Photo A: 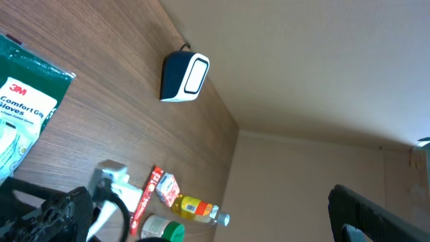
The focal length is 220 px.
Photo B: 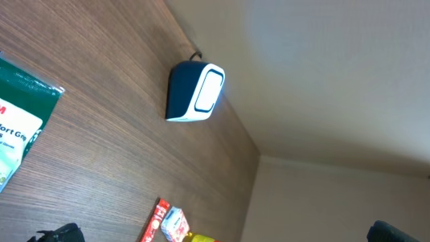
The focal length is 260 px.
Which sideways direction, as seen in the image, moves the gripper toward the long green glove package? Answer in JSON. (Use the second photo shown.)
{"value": "left"}
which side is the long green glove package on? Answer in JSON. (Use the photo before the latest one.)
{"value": "left"}
